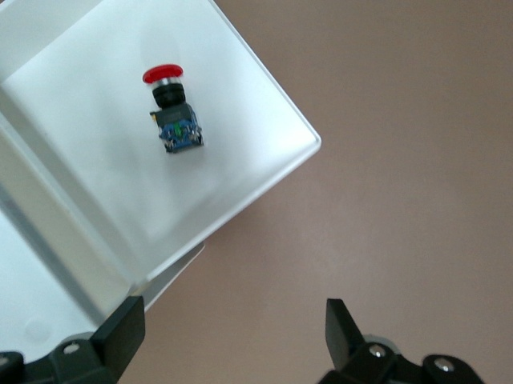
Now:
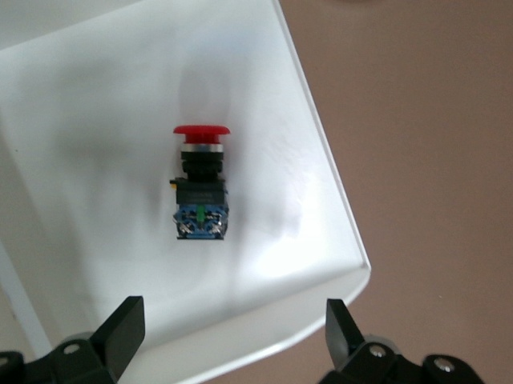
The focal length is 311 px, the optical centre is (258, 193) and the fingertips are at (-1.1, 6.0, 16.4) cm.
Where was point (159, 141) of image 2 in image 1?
[138, 94]
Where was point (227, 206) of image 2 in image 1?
[196, 120]
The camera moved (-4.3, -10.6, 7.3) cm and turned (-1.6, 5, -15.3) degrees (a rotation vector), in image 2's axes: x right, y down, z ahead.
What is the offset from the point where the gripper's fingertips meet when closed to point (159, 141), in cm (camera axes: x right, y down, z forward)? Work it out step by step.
Same point in image 1: (138, 94)
Lens distortion: small
Corrected for the turn = (138, 94) rotated by (1.6, -5, 15.3) degrees = (138, 48)
Disparity in y = 48 - 141 = -93 px
Pixels from centre = 48 - 193 = -145 px
Depth = (focal length × move down - pixels from centre × move ahead) / disparity = (311 × (-10.6) - (-145) × 7.3) / (-93) = (-3296.6 - (-1058.5)) / (-93) = -2238.1 / (-93) = 24.1 cm
Right of the camera = (x - centre x) × depth / focal length = (159 - 258) × 24.1 / 311 = -7.7 cm
Down from the camera = (y - centre y) × depth / focal length = (141 - 193) × 24.1 / 311 = -4.0 cm
From the fingertips = (right, down, depth) - fingertips = (-7.7, -4.0, 24.1) - (-1.1, 6.0, 16.4) = (-6.6, -10.0, 7.7) cm
If I closed now, would that point be between the fingertips? no
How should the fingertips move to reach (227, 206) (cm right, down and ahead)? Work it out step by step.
Same point in image 1: (196, 120)
Lens distortion: small
Corrected for the turn = (196, 120) rotated by (1.6, -5, 15.3) degrees = (190, 92)
Disparity in y = 92 - 206 = -114 px
Pixels from centre = 92 - 193 = -101 px
Depth = (focal length × move down - pixels from centre × move ahead) / disparity = (311 × (-10.6) - (-101) × 7.3) / (-114) = (-3296.6 - (-737.3)) / (-114) = -2559.3 / (-114) = 22.5 cm
Right of the camera = (x - centre x) × depth / focal length = (227 - 258) × 22.5 / 311 = -2.2 cm
Down from the camera = (y - centre y) × depth / focal length = (206 - 193) × 22.5 / 311 = 0.9 cm
From the fingertips = (right, down, depth) - fingertips = (-2.2, 0.9, 22.5) - (-1.1, 6.0, 16.4) = (-1.1, -5.1, 6.1) cm
If I closed now, would that point be between the fingertips? no
